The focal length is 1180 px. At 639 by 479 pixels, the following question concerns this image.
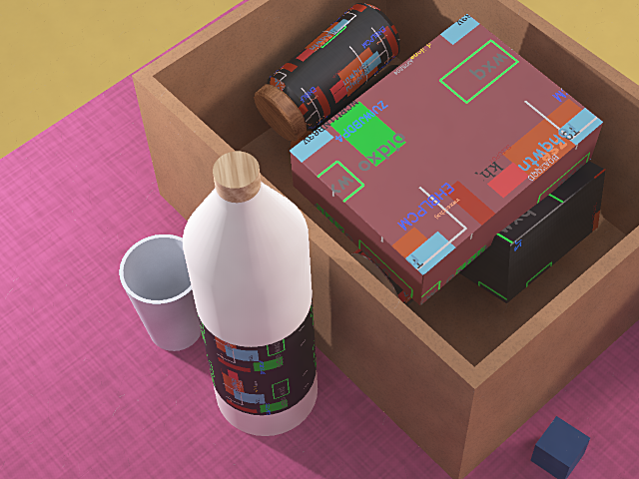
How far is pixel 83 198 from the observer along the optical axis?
1134 mm

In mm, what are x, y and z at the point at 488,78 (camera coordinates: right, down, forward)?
(139, -132, 968)

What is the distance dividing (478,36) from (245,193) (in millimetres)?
328

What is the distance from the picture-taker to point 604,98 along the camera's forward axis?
3.268 ft

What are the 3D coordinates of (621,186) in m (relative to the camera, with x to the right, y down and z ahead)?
(0.269, -0.048, 1.050)

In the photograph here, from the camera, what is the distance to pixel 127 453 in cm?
98.4

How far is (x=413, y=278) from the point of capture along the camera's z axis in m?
0.90

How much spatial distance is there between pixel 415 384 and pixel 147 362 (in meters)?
0.26

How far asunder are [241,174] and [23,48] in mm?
1518

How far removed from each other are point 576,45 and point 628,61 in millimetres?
1159

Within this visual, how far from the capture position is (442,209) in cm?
91.0

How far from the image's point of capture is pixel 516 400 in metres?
0.92

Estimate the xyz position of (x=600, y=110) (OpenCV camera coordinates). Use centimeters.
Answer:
(24.1, -11.1, 101.0)

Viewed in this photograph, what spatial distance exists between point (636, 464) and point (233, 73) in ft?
1.60

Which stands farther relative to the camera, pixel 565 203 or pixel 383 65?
pixel 383 65

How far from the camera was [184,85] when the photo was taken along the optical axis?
103.1 centimetres

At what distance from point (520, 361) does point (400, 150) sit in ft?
0.64

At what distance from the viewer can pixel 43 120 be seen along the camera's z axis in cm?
205.8

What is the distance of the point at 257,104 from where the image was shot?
1.07 m
